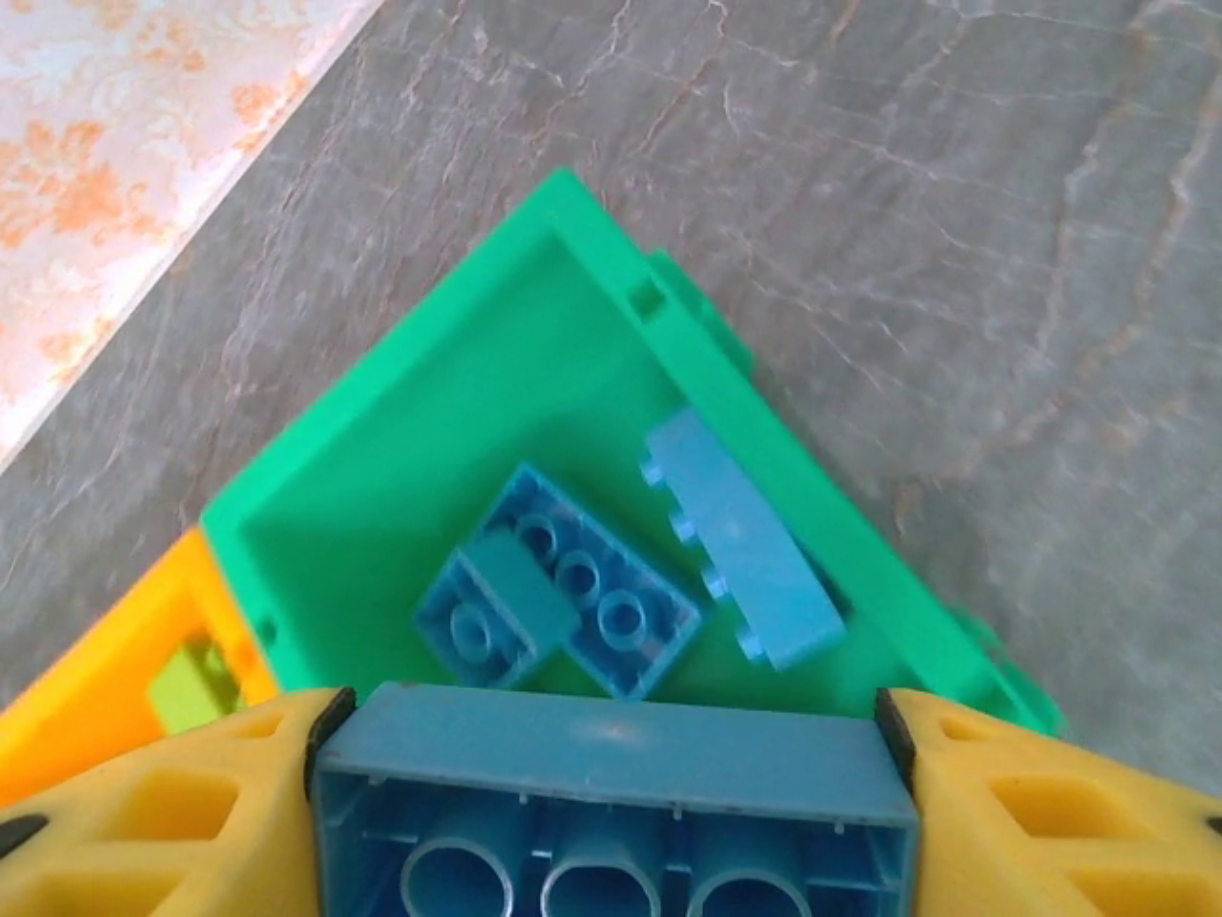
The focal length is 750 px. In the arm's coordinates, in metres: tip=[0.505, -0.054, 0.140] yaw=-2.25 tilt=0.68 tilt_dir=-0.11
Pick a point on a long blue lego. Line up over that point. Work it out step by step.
Long blue lego: at (611, 763)
Spot straight below the gripper: (621, 733)
Error right in the picture ≈ 0.007 m
Error up in the picture ≈ 0.003 m
Picture right, in the arm's axes = (cos(yaw), sin(yaw)) = (cos(-2.25), sin(-2.25)) = (-0.628, -0.778)
Picture up, in the arm's axes = (-sin(yaw), cos(yaw)) = (0.778, -0.628)
Move = error right × picture right + error up × picture up = 0.007 × (-0.628, -0.778) + 0.003 × (0.778, -0.628) = (-0.002, -0.007) m
Goal = tip + move = (0.505, -0.054) + (-0.002, -0.007) = (0.503, -0.061) m
Length of the move = √((-0.002)² + (-0.007)²) = 0.007 m
Already lined up (within 0.02 m)? 0.007 < 0.02, so yes
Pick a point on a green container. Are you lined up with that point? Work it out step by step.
Green container: at (428, 411)
Spot straight below the gripper: (621, 733)
Error right in the picture ≈ -0.071 m
Error up in the picture ≈ 0.053 m
Picture right, in the arm's axes = (cos(yaw), sin(yaw)) = (cos(-2.25), sin(-2.25)) = (-0.628, -0.778)
Picture up, in the arm's axes = (-sin(yaw), cos(yaw)) = (0.778, -0.628)
Move = error right × picture right + error up × picture up = -0.071 × (-0.628, -0.778) + 0.053 × (0.778, -0.628) = (0.086, 0.022) m
Goal = tip + move = (0.505, -0.054) + (0.086, 0.022) = (0.591, -0.032) m
Length of the move = √(0.086² + 0.022²) = 0.089 m
Lined up (within 0.02 m)? 0.089 ≥ 0.02, so no
